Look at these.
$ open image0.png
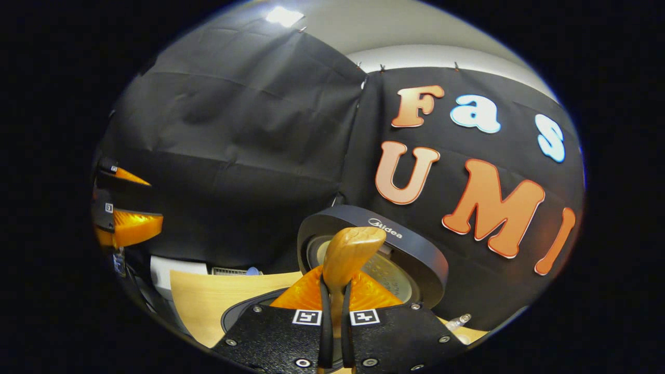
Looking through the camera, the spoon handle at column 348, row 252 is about 9.4 cm away.
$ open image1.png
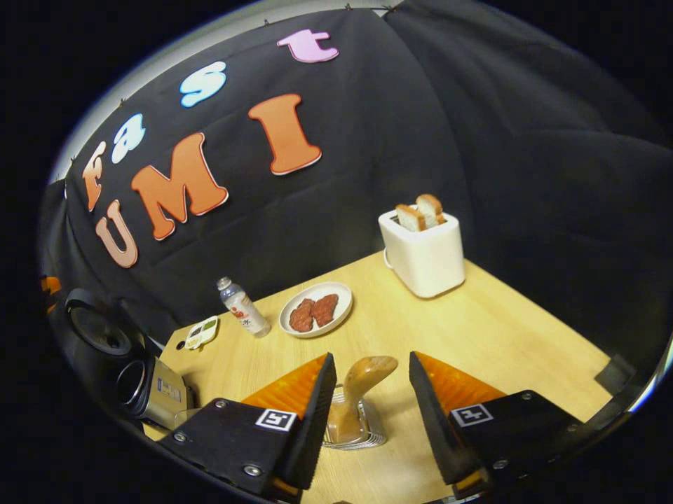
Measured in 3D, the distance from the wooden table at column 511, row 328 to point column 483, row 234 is 56.8 cm.
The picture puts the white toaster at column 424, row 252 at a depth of 37.1 cm.
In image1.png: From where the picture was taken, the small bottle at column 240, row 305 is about 50.5 cm away.
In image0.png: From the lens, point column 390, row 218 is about 75.1 cm away.
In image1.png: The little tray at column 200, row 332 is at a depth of 66.5 cm.
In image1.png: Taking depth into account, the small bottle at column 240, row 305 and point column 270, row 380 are 21.6 cm apart.
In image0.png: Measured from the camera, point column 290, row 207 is 100.3 cm away.
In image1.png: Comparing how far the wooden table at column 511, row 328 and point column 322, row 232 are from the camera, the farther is point column 322, row 232.
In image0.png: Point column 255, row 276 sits 47.8 cm from the camera.
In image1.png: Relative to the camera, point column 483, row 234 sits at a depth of 71.4 cm.
